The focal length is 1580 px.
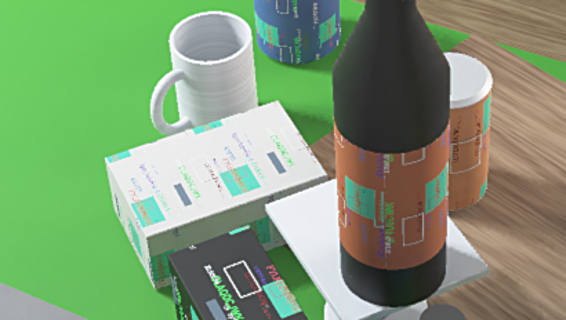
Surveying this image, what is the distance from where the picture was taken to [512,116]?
1392 millimetres

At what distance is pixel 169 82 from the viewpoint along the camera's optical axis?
132.8 cm

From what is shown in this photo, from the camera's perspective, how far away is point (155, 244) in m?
1.233

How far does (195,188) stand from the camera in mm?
1260

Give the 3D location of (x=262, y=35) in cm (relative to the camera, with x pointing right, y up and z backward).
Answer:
(-1.8, 11.5, -145.2)

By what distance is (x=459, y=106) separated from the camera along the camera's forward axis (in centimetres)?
122.9

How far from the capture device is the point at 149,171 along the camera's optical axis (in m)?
1.277

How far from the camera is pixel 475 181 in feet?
4.246

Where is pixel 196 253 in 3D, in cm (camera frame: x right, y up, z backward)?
(-5.9, -6.4, -107.5)

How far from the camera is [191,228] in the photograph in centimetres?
123.8

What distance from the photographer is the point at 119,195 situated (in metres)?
1.283

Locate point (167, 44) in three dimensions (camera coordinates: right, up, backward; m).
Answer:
(-0.109, 0.109, -1.494)
